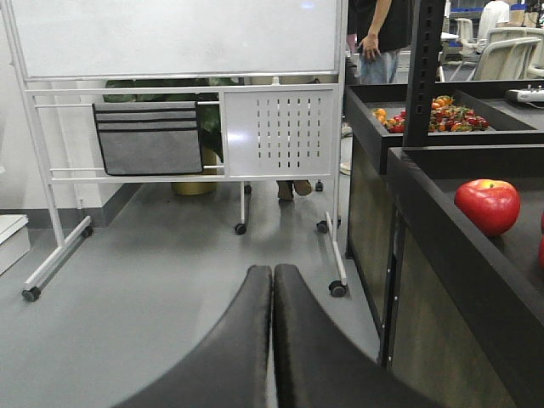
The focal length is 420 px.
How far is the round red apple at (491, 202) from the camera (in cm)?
63.3
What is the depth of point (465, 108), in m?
1.509
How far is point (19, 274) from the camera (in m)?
1.862
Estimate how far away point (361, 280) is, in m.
1.597
